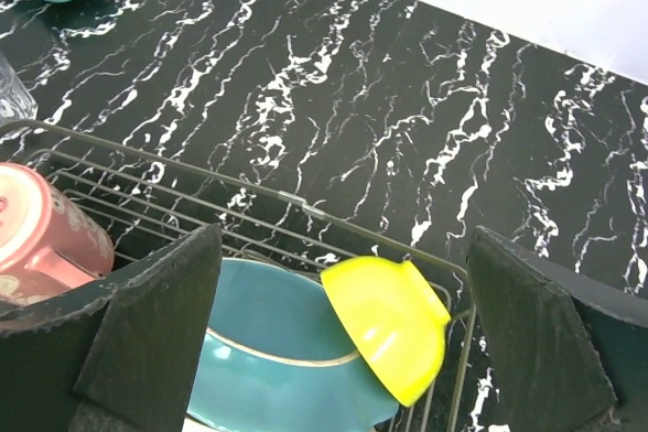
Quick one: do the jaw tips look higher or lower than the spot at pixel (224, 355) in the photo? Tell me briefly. In the photo, the jaw tips appear higher than the spot at pixel (224, 355).
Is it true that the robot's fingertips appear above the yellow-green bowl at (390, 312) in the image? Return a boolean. True.
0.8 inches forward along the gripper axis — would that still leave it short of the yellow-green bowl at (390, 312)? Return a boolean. True
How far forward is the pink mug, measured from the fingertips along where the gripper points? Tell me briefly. About 2.8 inches.
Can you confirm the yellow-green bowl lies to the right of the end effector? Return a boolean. True
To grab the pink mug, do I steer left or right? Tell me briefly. Left, as far as I can tell.
